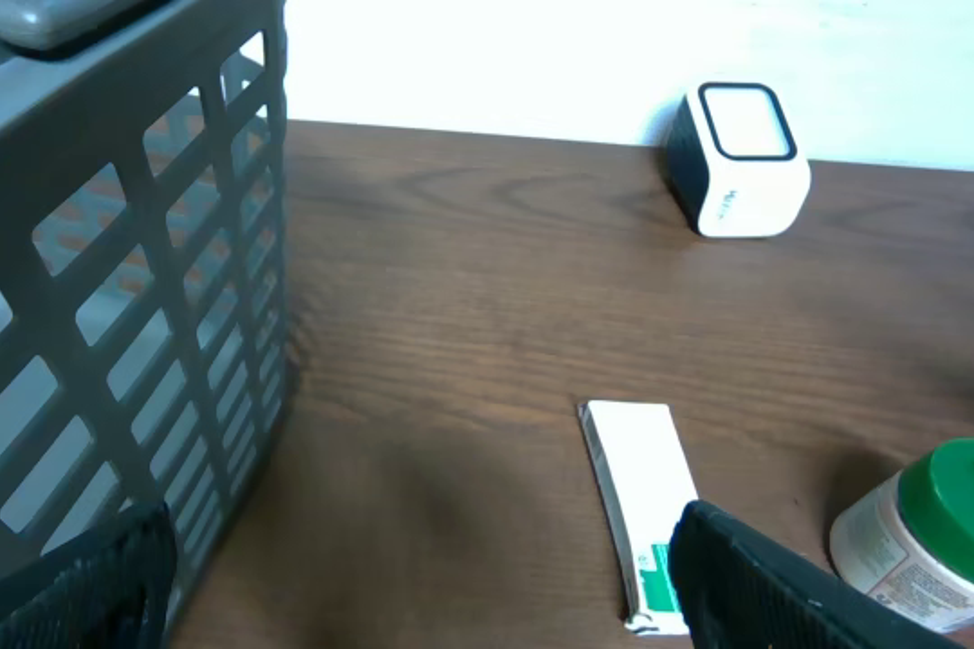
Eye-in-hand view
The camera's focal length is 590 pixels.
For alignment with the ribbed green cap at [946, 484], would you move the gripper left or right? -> right
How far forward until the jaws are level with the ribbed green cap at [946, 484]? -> about 0.129 metres
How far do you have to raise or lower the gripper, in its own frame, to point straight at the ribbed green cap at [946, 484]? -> 0.103 metres down
